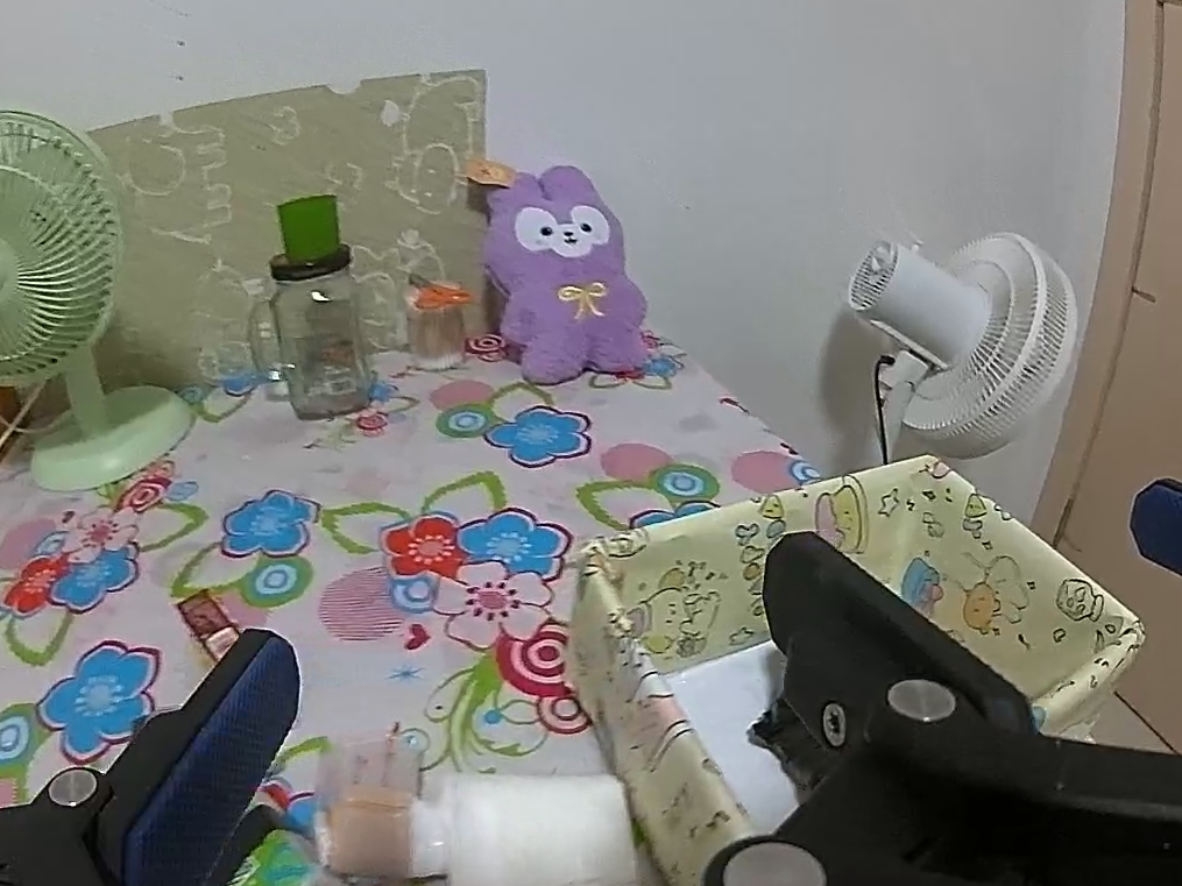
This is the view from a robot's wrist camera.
<question>Estimate the purple plush's real width, not how big it looks in the image.</question>
<answer>11.6 cm</answer>
<question>Which would the camera see as farther away: the green lid or the purple plush?</question>
<answer>the purple plush</answer>
<question>I need the actual distance from the purple plush at (x=554, y=240) to the green lid at (x=308, y=219), not the on-screen one.</question>
<answer>22.3 cm</answer>
